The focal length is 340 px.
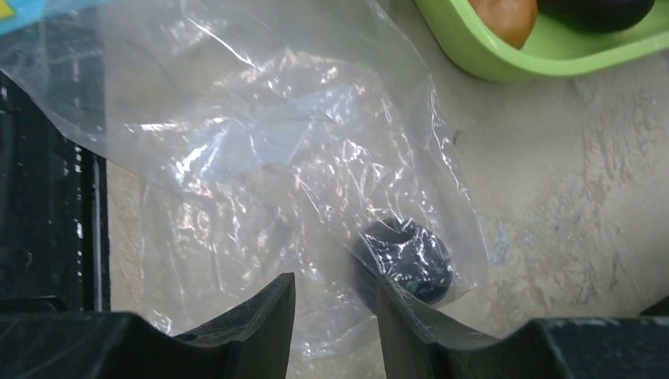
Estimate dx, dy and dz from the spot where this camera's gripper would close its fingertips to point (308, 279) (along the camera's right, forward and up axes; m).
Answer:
(-0.021, 0.101, -0.026)

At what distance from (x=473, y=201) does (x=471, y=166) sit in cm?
2.7

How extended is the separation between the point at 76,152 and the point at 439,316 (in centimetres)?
26.5

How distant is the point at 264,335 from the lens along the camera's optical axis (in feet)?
0.279

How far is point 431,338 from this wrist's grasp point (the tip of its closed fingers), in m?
0.078

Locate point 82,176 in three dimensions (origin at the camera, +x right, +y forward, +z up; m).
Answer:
(-0.182, 0.238, 0.012)

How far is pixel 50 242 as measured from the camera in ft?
0.768

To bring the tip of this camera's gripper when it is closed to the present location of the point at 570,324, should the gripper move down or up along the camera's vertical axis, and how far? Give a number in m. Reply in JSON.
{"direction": "up", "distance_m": 0.023}

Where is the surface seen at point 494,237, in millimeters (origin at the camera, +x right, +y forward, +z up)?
(116, 257, -33)

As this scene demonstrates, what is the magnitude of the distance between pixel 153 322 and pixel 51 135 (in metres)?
0.149

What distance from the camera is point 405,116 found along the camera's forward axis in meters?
0.256

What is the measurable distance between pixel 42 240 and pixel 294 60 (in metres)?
0.217

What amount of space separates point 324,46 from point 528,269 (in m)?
0.227

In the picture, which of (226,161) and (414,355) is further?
(226,161)

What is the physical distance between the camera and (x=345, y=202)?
251 millimetres

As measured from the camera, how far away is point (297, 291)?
246 mm

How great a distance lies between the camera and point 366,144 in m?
0.253

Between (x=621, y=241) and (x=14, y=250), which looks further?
(x=621, y=241)

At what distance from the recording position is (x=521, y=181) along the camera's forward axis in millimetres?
260

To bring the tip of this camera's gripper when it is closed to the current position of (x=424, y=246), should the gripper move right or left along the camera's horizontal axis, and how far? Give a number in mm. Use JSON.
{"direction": "right", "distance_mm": 51}

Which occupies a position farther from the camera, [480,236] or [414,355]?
[480,236]

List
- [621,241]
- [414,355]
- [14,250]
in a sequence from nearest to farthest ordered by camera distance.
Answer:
[414,355]
[14,250]
[621,241]

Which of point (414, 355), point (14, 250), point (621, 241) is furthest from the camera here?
point (621, 241)

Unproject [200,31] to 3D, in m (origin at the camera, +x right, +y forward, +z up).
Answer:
(-0.102, 0.248, 0.119)

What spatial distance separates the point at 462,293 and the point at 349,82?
0.178m

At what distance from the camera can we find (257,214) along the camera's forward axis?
24.7cm

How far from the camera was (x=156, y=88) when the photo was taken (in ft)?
0.805
